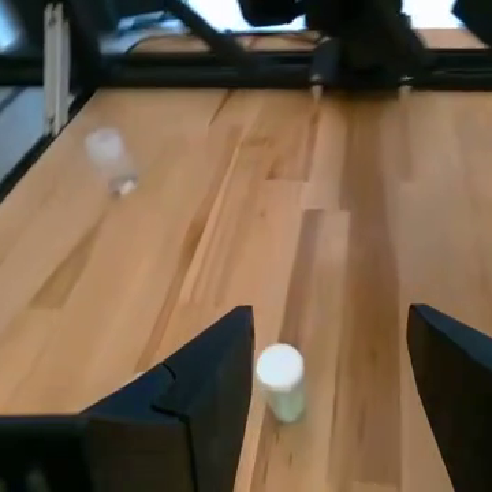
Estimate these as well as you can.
In this frame rotated by 180 degrees, is the white-capped bottle at x=105, y=149 to the right or left of the white cap at x=279, y=362? right
In this frame rotated by 180 degrees, is the white-capped bottle at x=105, y=149 to the right or left of the white cap at x=279, y=362? right
If the photo is revealed on screen with an upward wipe, which of the white cap at x=279, y=362 or the white-capped bottle at x=105, y=149 shows up first? the white cap
With equal real widths, which would appear wider in the image: the white-capped bottle at x=105, y=149 or the white cap at x=279, y=362? the white cap
